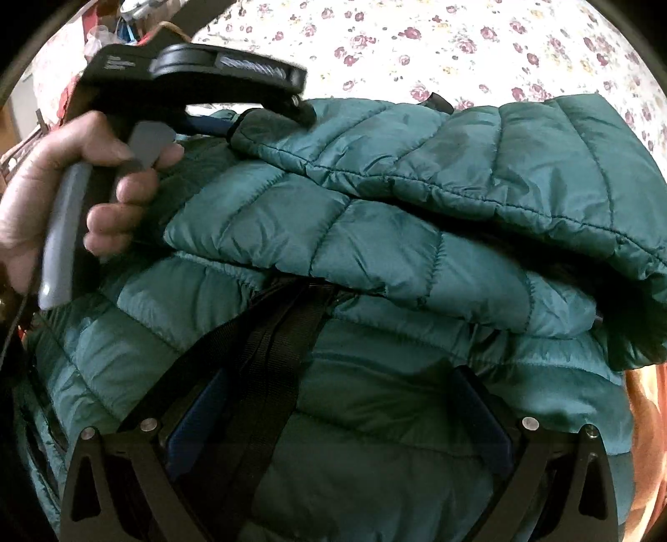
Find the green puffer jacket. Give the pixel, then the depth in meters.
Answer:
(375, 234), 0.109 meters

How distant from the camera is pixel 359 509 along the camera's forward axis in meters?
0.060

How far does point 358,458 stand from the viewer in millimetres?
72

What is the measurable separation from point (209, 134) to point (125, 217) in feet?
0.395

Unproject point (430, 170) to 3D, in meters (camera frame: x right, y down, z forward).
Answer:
(0.045, -0.059, 0.105)

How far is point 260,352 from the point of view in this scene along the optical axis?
93mm

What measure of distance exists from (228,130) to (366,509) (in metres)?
0.255

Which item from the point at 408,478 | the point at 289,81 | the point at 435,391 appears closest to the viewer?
the point at 408,478

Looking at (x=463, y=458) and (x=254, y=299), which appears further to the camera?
(x=254, y=299)

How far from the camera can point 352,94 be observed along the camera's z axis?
0.268 metres

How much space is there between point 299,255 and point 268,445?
0.075 m

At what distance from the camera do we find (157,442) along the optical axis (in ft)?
0.170

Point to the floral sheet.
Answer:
(459, 46)

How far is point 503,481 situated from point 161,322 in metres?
0.151

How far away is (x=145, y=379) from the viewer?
8.6 centimetres

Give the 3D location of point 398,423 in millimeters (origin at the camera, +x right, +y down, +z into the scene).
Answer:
(22, 45, 80)

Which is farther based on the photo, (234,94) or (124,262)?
(124,262)

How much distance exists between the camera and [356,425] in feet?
0.259

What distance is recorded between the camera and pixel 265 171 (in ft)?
0.469
